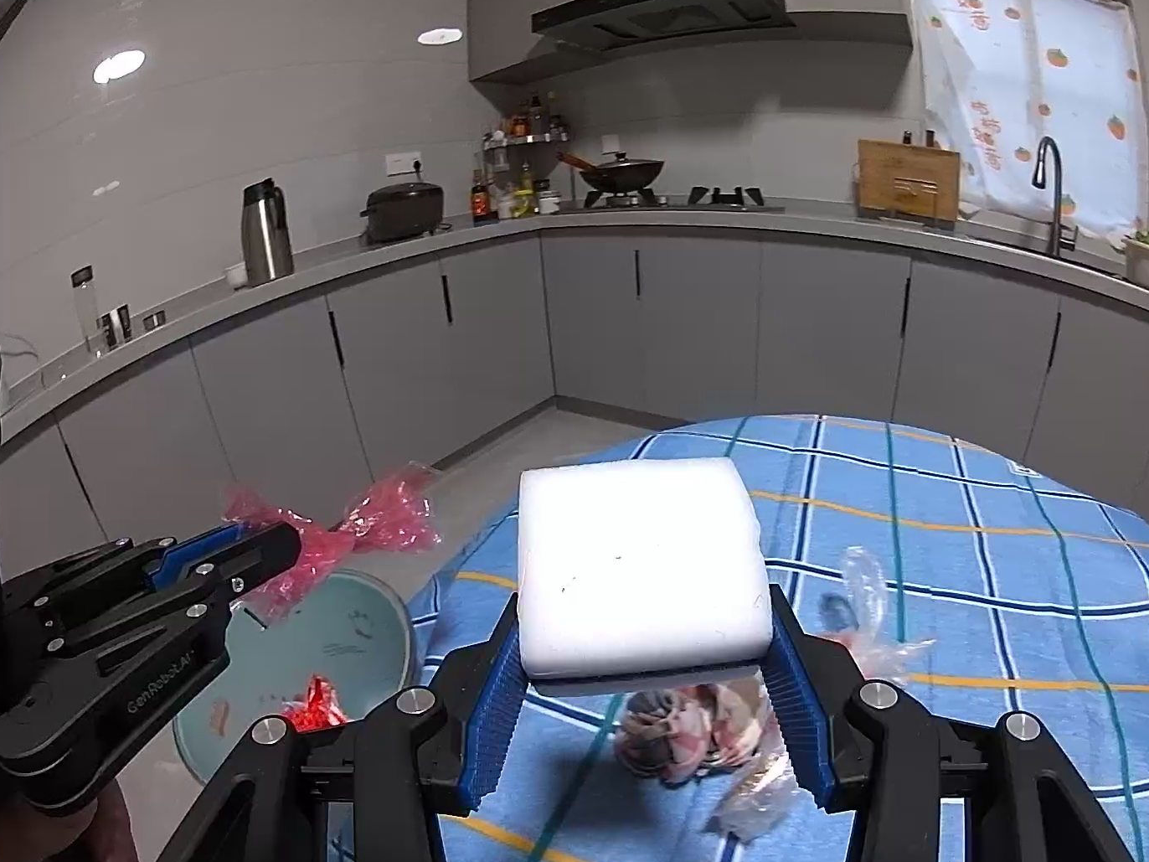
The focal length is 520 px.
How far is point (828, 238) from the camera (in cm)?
121.5
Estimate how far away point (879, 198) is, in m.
1.45
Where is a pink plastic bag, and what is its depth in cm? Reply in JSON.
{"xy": [371, 521], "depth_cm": 22.2}
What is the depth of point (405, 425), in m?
1.45
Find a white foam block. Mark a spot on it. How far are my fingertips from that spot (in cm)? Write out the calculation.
Where the fingertips would meet: pixel (643, 613), depth ~ 12.9 cm
White foam block: pixel (639, 563), depth ~ 11.2 cm
Forward = object depth - fingertip depth = 11.2 - 12.9 = -1.7 cm
Right of the fingertips ~ -0.1 cm
Down from the fingertips ~ -1.6 cm
Distance = sqrt(forward**2 + right**2 + down**2) = sqrt((-1.7)**2 + (-0.1)**2 + (-1.6)**2) = 2.3 cm
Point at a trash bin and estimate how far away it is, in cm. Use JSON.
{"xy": [346, 634], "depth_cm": 39.8}
